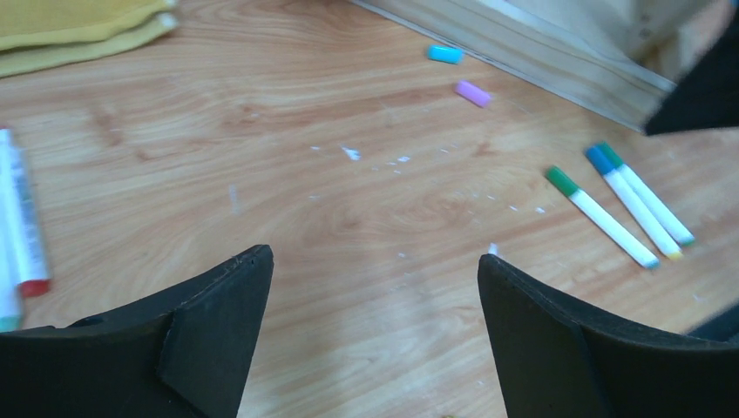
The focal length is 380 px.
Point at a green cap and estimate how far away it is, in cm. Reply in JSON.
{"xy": [555, 174], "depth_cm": 32.5}
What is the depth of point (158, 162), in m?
0.250
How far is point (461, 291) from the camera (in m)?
0.274
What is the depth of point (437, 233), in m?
0.285
